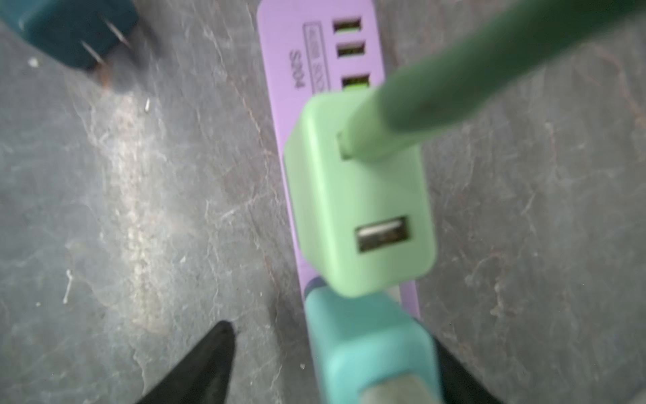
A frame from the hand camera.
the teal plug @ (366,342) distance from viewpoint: 0.05 meters
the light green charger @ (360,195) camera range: 0.05 meters
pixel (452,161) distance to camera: 0.13 meters
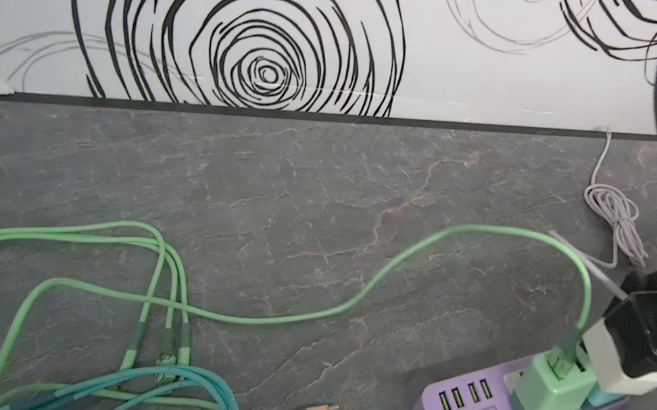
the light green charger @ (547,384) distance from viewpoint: 0.25 meters
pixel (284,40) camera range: 0.51 meters
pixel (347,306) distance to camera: 0.36 meters
